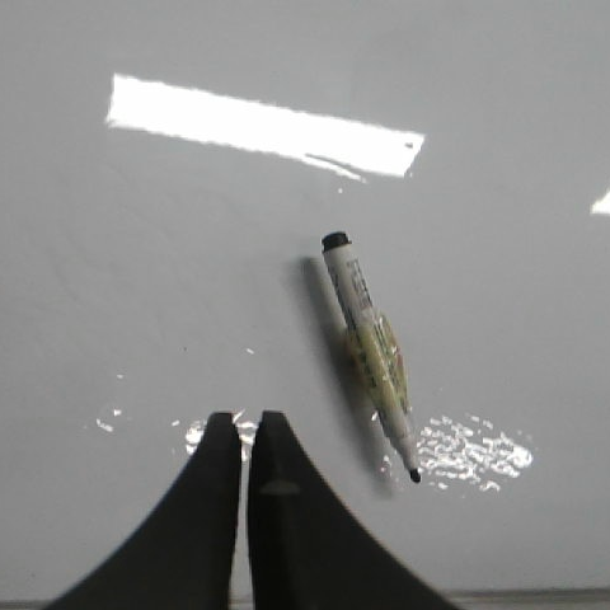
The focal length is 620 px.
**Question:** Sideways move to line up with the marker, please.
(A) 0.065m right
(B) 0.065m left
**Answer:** (A) 0.065m right

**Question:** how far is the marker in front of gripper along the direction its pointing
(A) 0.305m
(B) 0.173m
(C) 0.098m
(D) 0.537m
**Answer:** (B) 0.173m

